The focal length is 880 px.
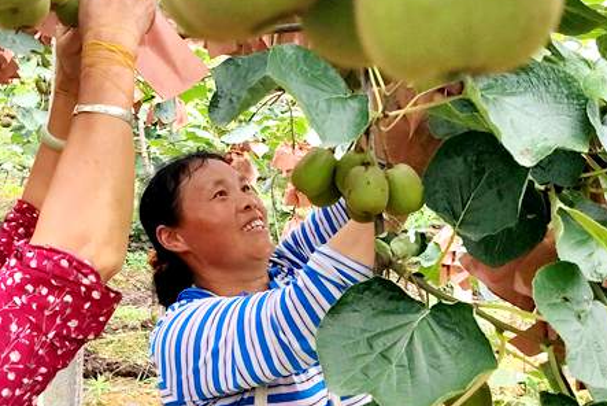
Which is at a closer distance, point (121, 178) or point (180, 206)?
point (121, 178)

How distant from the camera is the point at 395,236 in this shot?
1268 mm

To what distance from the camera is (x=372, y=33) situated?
0.32m

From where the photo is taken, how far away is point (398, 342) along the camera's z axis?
0.88 m

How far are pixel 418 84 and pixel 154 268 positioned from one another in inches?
74.1

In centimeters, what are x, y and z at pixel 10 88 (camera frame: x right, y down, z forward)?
(-164, -64, 489)

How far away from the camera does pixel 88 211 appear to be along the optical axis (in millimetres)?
1131

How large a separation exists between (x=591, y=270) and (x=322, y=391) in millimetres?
996

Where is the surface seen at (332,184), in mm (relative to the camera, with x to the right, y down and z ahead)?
(33, -22, 1034)

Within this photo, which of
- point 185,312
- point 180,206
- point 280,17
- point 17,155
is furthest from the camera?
point 17,155

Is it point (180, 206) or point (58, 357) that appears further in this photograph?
point (180, 206)

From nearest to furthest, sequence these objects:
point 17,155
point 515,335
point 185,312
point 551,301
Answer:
point 551,301 < point 515,335 < point 185,312 < point 17,155

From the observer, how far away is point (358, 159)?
1023mm

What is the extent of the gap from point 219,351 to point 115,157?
46 centimetres

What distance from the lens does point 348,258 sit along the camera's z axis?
3.89 ft

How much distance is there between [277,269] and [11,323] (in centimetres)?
99

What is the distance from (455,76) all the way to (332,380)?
0.55 metres

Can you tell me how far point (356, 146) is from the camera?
105 centimetres

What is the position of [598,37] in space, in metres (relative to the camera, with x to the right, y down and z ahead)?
(0.36, -0.20, 1.09)

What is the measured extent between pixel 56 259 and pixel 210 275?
2.64 ft

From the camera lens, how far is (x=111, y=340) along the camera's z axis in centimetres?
541

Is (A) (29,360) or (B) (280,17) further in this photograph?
(A) (29,360)

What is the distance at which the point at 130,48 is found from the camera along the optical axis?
42.4 inches
